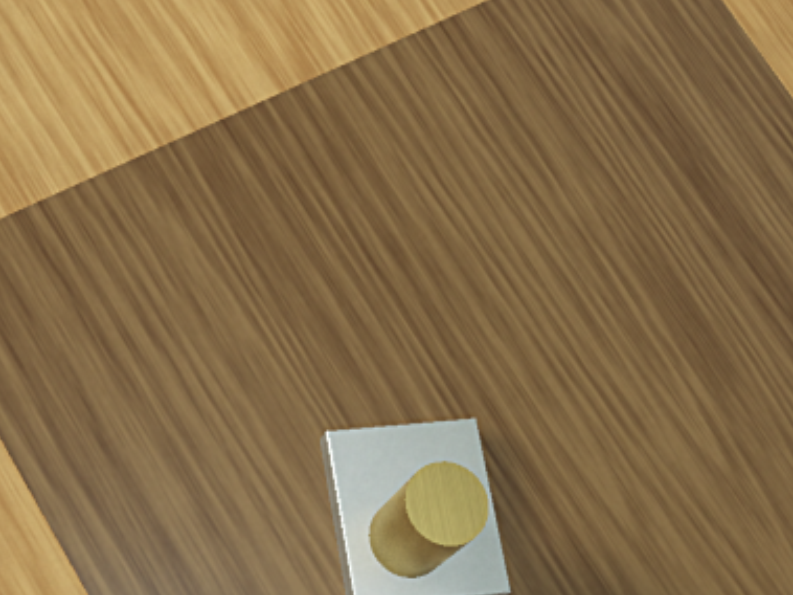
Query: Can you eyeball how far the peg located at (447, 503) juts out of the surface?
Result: around 0.048 metres
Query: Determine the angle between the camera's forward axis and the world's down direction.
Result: around 28°
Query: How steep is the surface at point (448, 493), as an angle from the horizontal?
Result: around 0°
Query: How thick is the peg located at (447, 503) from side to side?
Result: around 0.030 metres
